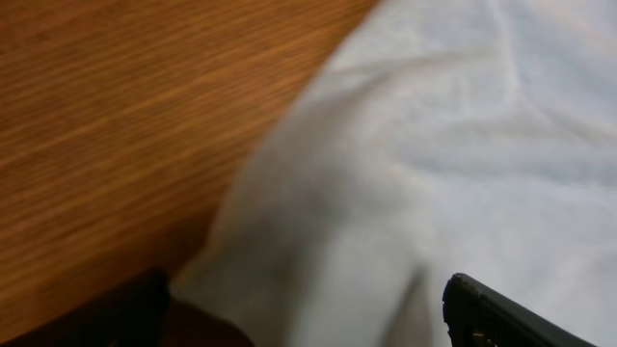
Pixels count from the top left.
Compute the depth of the spot at pixel column 440, row 65 in camera coordinates. [meters]
Answer:
0.127 m.
Looking at this photo, what's the depth of the spot at pixel column 596, row 282? [meters]
Answer:
0.118 m.
Along the viewing direction, how far away is the spot at pixel column 462, row 311? [meters]
Answer:
0.085 m.
the spot at pixel column 457, row 64 or the spot at pixel column 90, row 280 nearer to camera
Answer:
The spot at pixel column 90, row 280.
How far away from the viewer does the spot at pixel column 36, row 226 sit? [meters]
Answer:
0.103 m.
the depth at the spot at pixel column 457, row 310? [meters]
Answer:
0.088 m.
How far is the spot at pixel column 90, row 280 away from the spot at pixel column 596, row 282? [meters]
Answer:
0.182 m.
